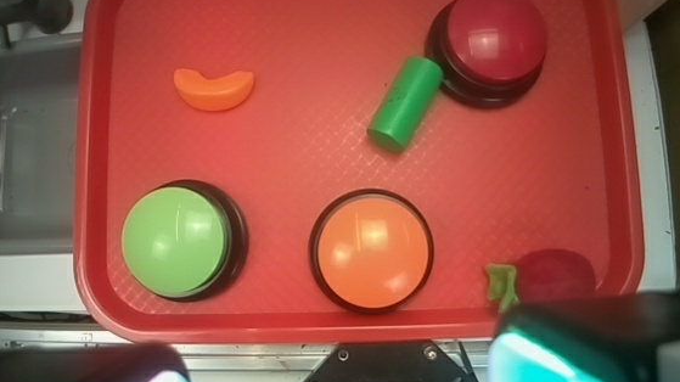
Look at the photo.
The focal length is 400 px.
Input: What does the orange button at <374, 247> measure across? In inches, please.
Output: 3.2
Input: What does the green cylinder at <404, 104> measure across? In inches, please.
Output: 1.2
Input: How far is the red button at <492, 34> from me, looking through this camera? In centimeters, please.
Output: 26.9
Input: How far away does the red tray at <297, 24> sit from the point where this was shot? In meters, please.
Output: 0.308
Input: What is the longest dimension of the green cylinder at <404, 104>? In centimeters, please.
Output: 6.9
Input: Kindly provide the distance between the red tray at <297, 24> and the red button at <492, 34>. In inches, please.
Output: 5.7
